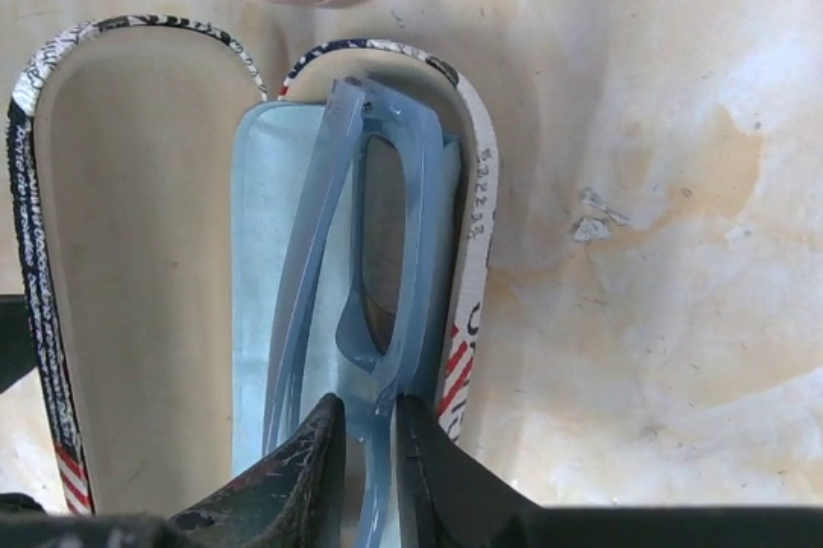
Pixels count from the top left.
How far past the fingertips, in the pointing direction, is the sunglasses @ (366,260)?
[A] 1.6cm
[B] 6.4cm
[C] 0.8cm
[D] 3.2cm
D
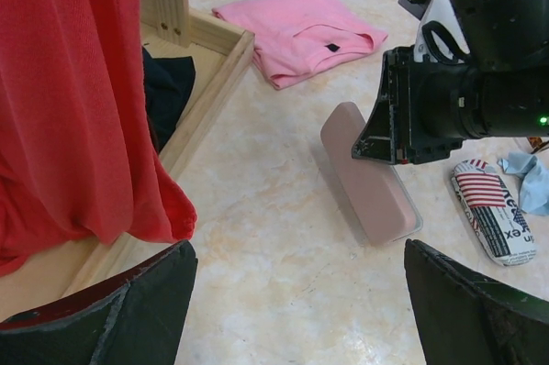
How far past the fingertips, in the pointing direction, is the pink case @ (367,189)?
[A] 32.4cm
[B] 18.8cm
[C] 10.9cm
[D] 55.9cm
B
